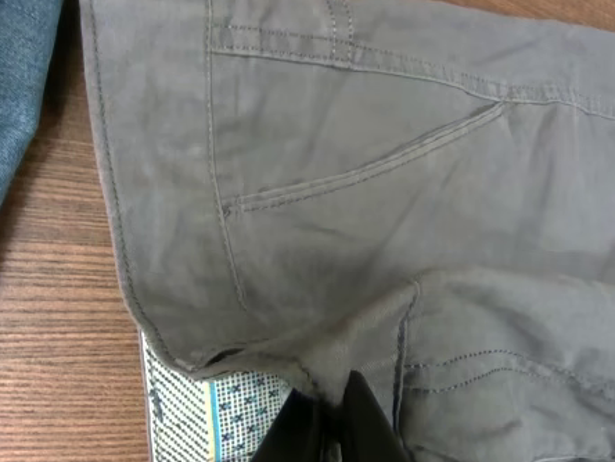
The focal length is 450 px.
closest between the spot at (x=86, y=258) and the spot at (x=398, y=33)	The spot at (x=86, y=258).
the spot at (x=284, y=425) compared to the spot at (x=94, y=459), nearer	The spot at (x=284, y=425).
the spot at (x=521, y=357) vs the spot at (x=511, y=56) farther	The spot at (x=511, y=56).
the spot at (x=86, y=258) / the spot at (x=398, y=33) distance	6.5 inches.
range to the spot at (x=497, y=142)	8.7 inches.
